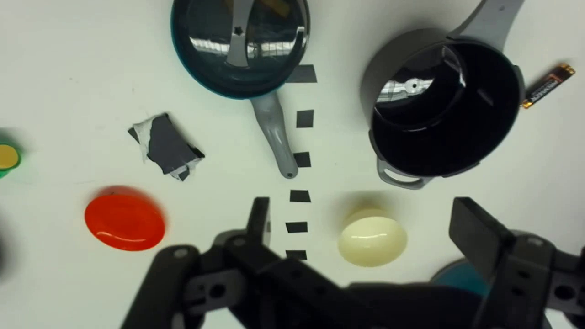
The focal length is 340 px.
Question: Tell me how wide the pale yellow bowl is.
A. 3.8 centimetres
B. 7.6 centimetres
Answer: B.

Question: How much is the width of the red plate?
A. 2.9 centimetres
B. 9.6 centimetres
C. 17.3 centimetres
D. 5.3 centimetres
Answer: B.

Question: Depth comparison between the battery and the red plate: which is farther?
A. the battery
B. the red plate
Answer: B.

